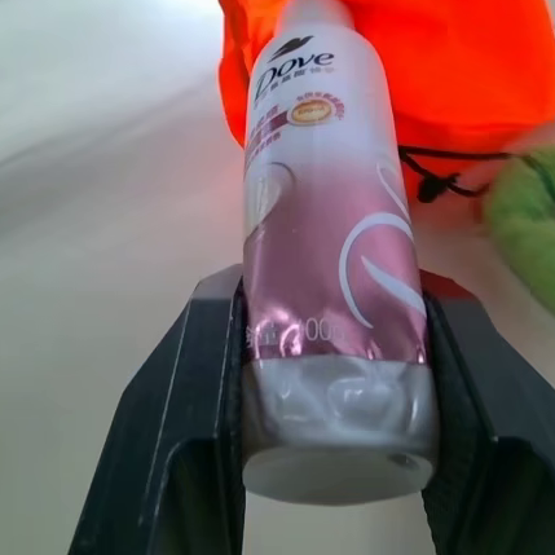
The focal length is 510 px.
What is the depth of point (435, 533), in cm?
7.0
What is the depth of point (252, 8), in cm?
17.7
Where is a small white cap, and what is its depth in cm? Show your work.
Pixel: (312, 5)
Edges: (281, 13), (345, 7)
Span in pixels = sqrt((345 - 281)**2 + (13 - 7)**2) = 64 px
Actual span ~ 1.8 cm
Distance = focal length * actual span / span in pixels = 510 * 1.8 / 64 = 14.3 cm
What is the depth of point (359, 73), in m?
0.112
